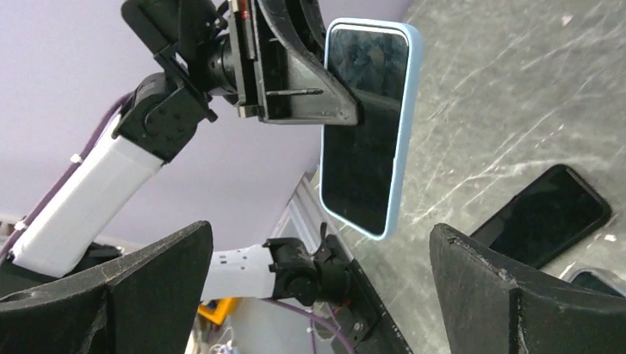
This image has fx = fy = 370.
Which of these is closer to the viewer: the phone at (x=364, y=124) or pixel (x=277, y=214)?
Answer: phone at (x=364, y=124)
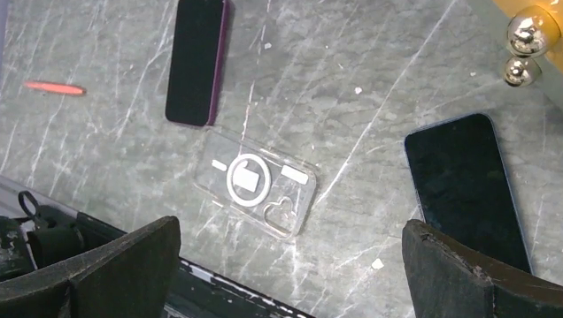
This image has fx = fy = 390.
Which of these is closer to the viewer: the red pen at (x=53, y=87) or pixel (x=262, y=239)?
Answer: pixel (x=262, y=239)
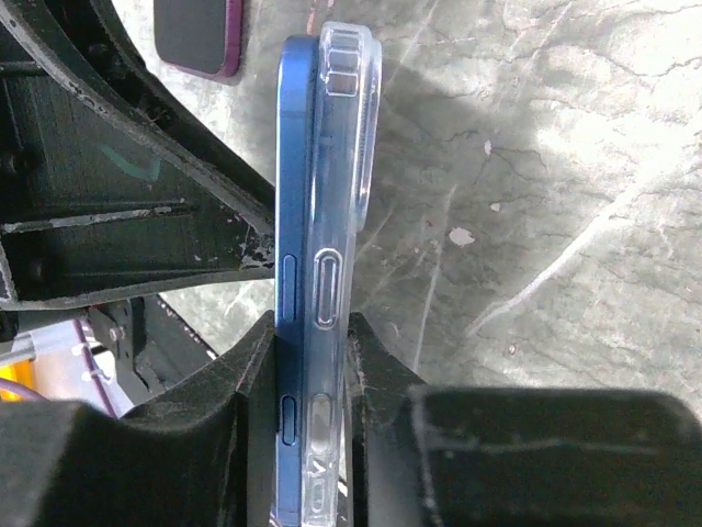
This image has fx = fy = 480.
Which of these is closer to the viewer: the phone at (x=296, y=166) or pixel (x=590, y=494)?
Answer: pixel (x=590, y=494)
